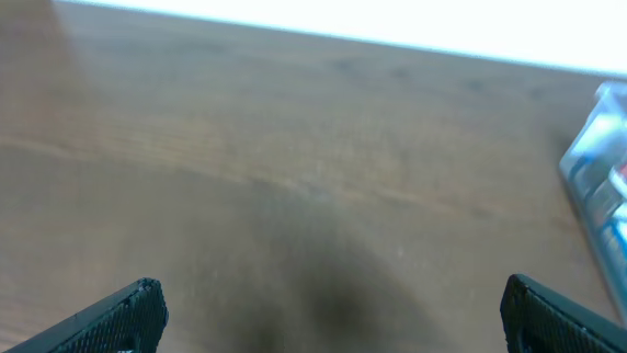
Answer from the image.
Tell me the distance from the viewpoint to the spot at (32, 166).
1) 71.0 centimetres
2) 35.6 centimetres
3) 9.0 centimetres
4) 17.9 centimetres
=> 2
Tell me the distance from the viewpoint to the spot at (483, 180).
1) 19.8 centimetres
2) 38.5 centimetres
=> 2
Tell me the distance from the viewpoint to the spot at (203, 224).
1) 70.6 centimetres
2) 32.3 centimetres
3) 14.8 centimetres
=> 2
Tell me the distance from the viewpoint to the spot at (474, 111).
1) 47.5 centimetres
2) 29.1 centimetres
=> 1
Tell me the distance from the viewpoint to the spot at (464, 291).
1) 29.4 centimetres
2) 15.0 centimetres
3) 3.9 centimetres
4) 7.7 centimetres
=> 1
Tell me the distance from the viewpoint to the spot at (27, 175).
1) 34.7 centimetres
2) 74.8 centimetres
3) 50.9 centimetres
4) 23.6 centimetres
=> 1
